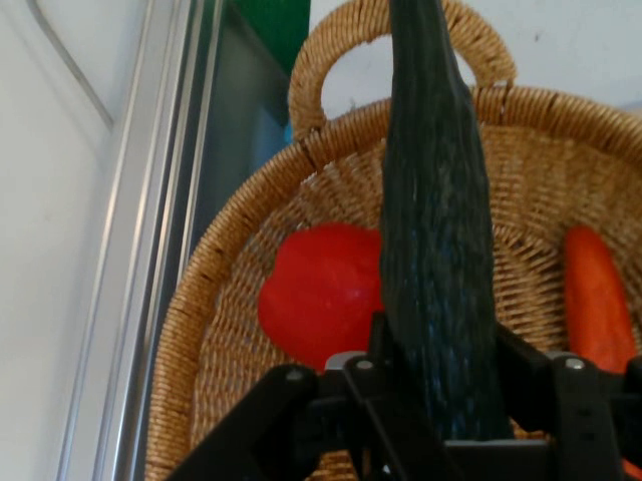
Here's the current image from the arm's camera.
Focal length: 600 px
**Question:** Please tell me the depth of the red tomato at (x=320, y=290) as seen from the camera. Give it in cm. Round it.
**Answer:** 28 cm.

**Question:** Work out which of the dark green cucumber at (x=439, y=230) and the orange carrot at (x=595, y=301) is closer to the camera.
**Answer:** It looks like the dark green cucumber is nearer.

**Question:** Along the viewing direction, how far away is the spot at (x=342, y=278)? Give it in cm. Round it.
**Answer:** The camera is 28 cm from the spot at (x=342, y=278).

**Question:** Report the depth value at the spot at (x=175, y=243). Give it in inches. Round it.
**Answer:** 17 in.

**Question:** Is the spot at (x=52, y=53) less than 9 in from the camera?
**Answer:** no

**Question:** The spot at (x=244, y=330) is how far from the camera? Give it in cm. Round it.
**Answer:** Its depth is about 33 cm.

